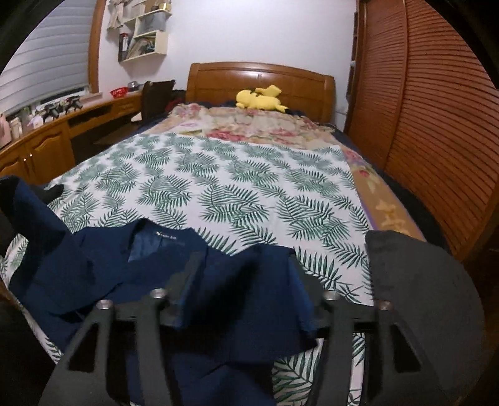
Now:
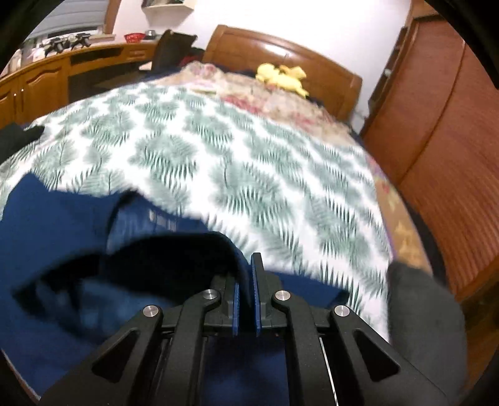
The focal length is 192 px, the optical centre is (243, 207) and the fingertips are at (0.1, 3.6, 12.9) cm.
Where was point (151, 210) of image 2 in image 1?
[158, 230]
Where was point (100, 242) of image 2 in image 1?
[125, 257]
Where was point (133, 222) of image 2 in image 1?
[146, 239]
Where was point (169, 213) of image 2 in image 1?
[171, 230]
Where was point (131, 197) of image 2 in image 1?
[143, 224]
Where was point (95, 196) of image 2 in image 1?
[118, 227]
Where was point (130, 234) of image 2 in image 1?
[145, 247]
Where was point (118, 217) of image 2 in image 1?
[136, 237]
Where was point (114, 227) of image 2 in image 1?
[133, 244]
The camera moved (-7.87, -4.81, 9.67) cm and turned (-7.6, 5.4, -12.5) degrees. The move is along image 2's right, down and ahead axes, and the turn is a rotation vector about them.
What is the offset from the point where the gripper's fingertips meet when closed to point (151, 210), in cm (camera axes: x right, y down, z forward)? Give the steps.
In image 1: (158, 230)
Lens distortion: small
With the camera's turn undone = (158, 230) rotated by (7.6, -5.4, 12.5) degrees = (135, 183)
Parallax in y = 183 − 210 = -27 px
Pixels from centre = 183 − 207 = -24 px
Depth = (focal length × move down − pixels from centre × move ahead) ÷ parallax = (192 × (-4.81) − (-24) × 9.67) ÷ (-27) = (-923.52 − (-232.08)) ÷ (-27) = -691.44 ÷ (-27) = 25.6 cm
Right of the camera ≈ -13.3 cm
Down from the camera ≈ 0.5 cm
Offset = (right, down, depth) − fingertips = (-13.3, 0.5, 25.6) − (0.1, 3.6, 12.9) = (-13.4, -3.1, 12.7) cm
Between the fingers? no
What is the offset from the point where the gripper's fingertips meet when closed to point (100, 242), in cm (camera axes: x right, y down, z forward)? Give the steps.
In image 1: (125, 257)
Lens distortion: too large to triangulate
Depth by eye ≈ 19.2 cm
Right of the camera ≈ -18.3 cm
Down from the camera ≈ 4.5 cm
Offset = (right, down, depth) − fingertips = (-18.3, 4.5, 19.2) − (0.1, 3.6, 12.9) = (-18.4, 0.9, 6.3) cm
Between the fingers? no
